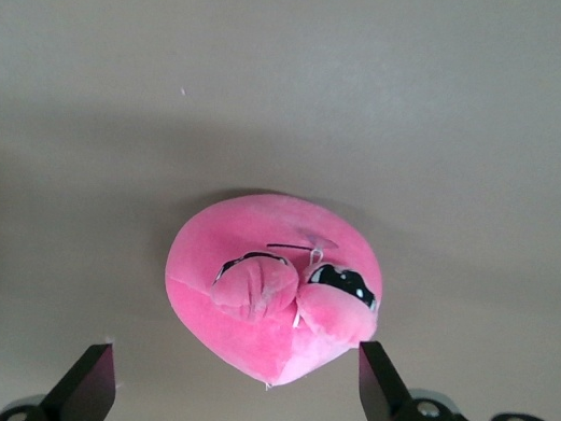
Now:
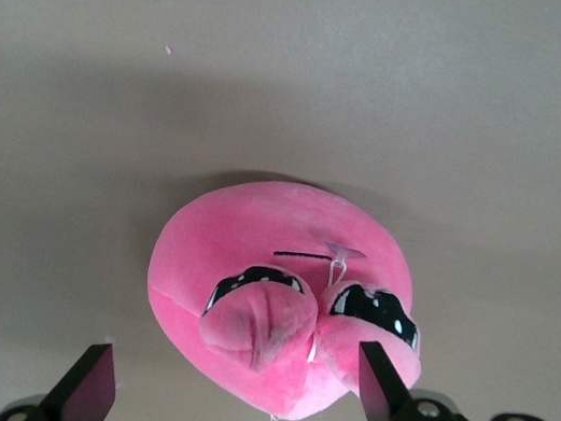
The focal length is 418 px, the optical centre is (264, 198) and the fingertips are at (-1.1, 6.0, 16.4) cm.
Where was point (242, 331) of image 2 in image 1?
[242, 292]
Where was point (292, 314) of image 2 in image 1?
[278, 277]
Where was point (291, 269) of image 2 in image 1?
[280, 254]
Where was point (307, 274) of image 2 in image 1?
[292, 259]
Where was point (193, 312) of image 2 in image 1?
[204, 292]
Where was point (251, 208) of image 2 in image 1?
[249, 212]
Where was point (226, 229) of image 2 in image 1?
[229, 228]
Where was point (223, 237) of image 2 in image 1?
[227, 234]
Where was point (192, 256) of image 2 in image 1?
[202, 249]
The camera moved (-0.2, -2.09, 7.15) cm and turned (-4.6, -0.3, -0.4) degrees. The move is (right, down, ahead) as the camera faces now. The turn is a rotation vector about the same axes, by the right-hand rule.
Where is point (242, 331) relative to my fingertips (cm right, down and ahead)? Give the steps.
Same point in image 1: (242, 292)
Lens distortion: small
Corrected for the turn = (242, 292) rotated by (4.6, 0.3, 0.4) degrees = (244, 257)
Disparity in y = 257 - 331 = -74 px
Pixels from centre = 257 - 198 = 59 px
Depth = (focal length * move down - pixels from centre * move ahead) / disparity = (418 * (-2.09) - 59 * 7.15) / (-74) = (-873.62 - 421.85) / (-74) = -1295.47 / (-74) = 17.5 cm
Right of the camera = (x - centre x) * depth / focal length = (242 - 264) * 17.5 / 418 = -0.9 cm
Down from the camera = (y - centre y) * depth / focal length = (331 - 198) * 17.5 / 418 = 5.6 cm
From the fingertips = (right, down, depth) - fingertips = (-0.9, 5.6, 17.5) - (-1.1, 6.0, 16.4) = (0.2, -0.4, 1.1) cm
Between the fingers? maybe
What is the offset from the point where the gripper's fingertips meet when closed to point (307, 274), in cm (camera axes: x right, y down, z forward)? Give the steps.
Same point in image 1: (292, 259)
Lens distortion: small
Corrected for the turn = (292, 259) rotated by (4.6, 0.3, 0.4) degrees = (294, 225)
Disparity in y = 225 - 274 = -49 px
Pixels from centre = 225 - 198 = 27 px
Depth = (focal length * move down - pixels from centre * move ahead) / disparity = (418 * (-2.09) - 27 * 7.15) / (-49) = (-873.62 - 193.05) / (-49) = -1066.67 / (-49) = 21.8 cm
Right of the camera = (x - centre x) * depth / focal length = (307 - 264) * 21.8 / 418 = 2.2 cm
Down from the camera = (y - centre y) * depth / focal length = (274 - 198) * 21.8 / 418 = 4.0 cm
From the fingertips = (right, down, depth) - fingertips = (2.2, 4.0, 21.8) - (-1.1, 6.0, 16.4) = (3.3, -2.0, 5.4) cm
Between the fingers? no
